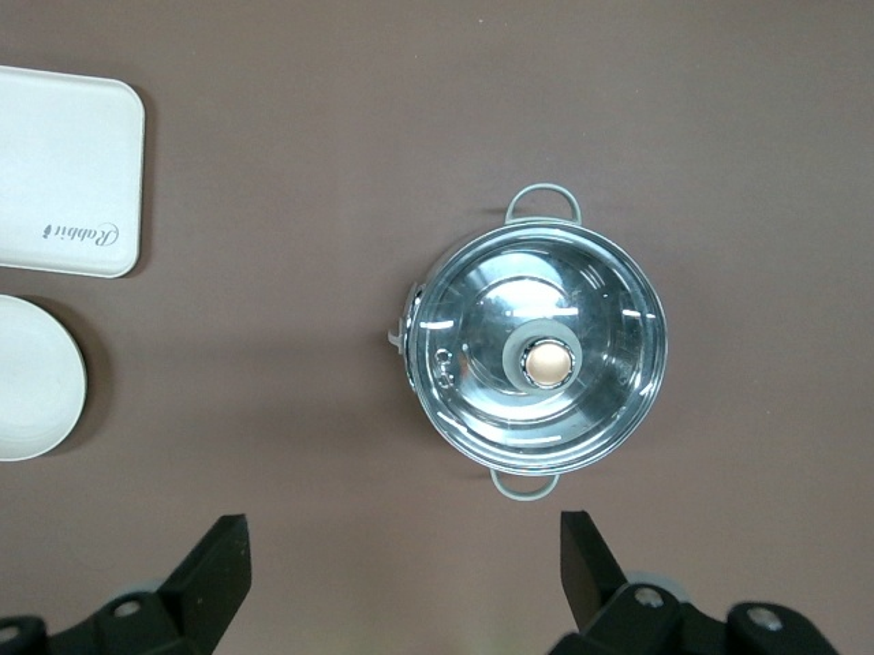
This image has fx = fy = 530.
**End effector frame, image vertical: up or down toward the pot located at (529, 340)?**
Direction: up.

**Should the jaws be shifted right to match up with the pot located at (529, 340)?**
Yes

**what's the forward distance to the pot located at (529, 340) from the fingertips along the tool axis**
29.6 centimeters forward.

